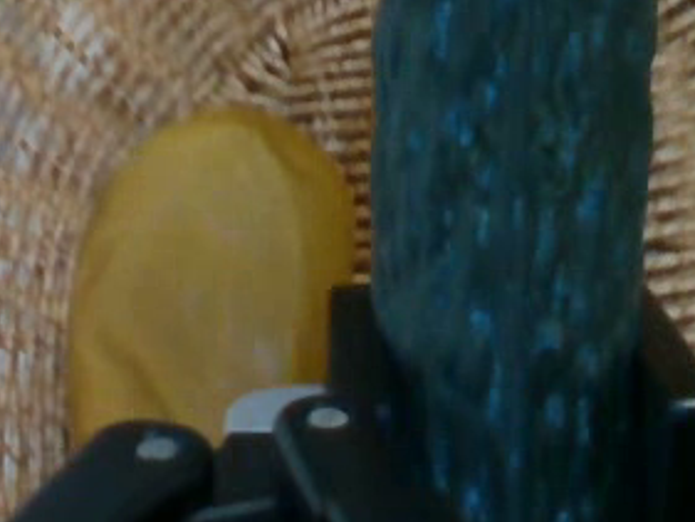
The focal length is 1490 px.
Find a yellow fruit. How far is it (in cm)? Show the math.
Pixel: (201, 273)
Edge pixels: (75, 277), (352, 277)
Span in pixels = 352 − 75 = 277 px
Physical span ≈ 5.1 cm
Depth = focal length × physical span ÷ span in pixels = 1490 × 5.1 ÷ 277 = 27.4 cm
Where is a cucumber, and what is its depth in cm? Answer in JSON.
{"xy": [535, 13], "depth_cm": 14.9}
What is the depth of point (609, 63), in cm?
15.1
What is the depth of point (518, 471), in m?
0.152
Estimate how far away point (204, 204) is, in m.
0.272
